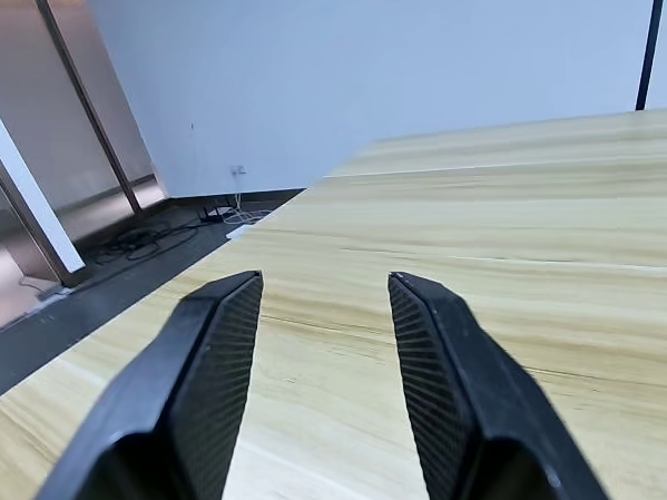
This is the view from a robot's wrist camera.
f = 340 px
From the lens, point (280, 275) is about 317 mm away.
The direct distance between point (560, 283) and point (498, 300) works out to 45 mm.
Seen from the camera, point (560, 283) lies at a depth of 231 mm.
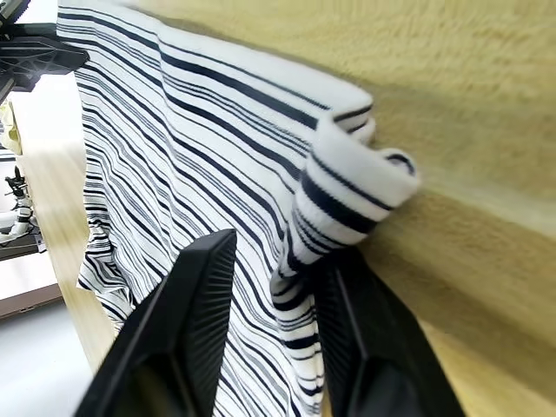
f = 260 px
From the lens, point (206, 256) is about 73 mm away.
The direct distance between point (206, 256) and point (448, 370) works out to 76 mm.
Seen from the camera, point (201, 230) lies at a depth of 151 mm.
